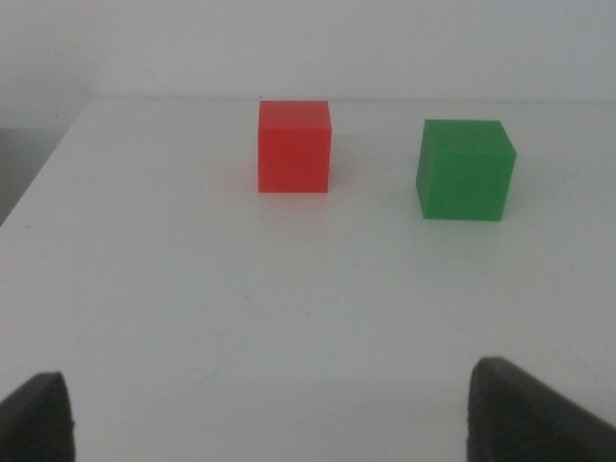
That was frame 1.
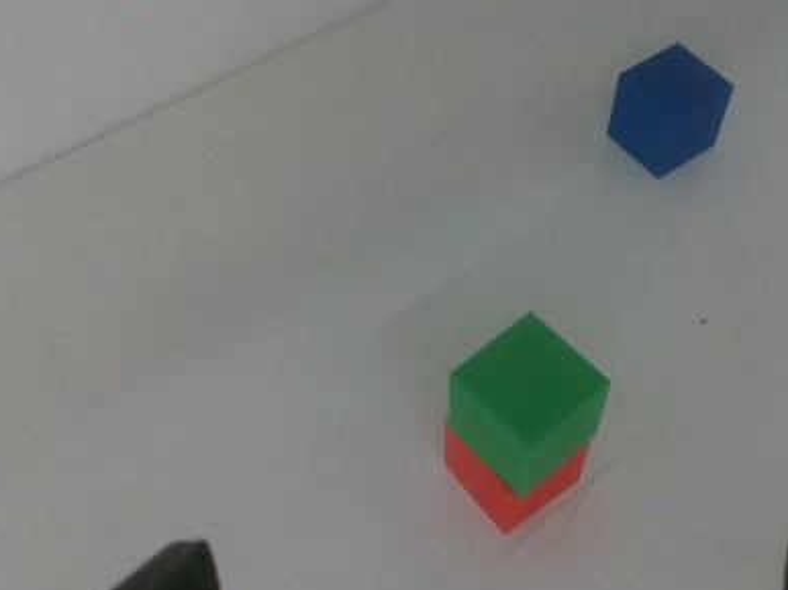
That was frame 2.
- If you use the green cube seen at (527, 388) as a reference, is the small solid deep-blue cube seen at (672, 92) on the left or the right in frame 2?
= right
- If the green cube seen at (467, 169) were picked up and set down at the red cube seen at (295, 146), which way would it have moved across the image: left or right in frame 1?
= left
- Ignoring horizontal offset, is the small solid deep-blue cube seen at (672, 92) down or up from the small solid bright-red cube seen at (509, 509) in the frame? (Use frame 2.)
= up
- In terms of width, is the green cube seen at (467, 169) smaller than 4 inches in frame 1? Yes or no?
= Yes.
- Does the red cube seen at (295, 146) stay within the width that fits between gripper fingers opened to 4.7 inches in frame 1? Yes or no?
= Yes.
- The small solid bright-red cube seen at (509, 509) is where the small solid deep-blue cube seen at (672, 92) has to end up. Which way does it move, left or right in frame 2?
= left
